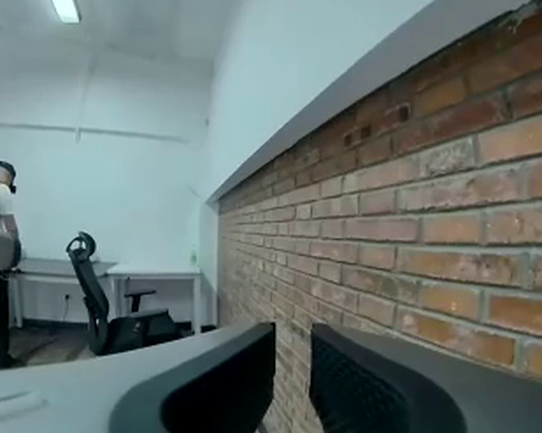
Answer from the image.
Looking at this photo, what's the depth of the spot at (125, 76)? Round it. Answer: Somewhere near 2.59 meters.
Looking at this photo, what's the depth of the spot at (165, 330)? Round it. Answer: Somewhere near 1.57 meters.
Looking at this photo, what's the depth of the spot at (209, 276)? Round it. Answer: Somewhere near 2.66 meters.
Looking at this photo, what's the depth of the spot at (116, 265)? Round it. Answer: Somewhere near 2.32 meters.
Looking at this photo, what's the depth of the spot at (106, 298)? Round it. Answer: Somewhere near 1.51 meters.
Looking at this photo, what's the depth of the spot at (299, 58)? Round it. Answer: Somewhere near 0.60 meters.
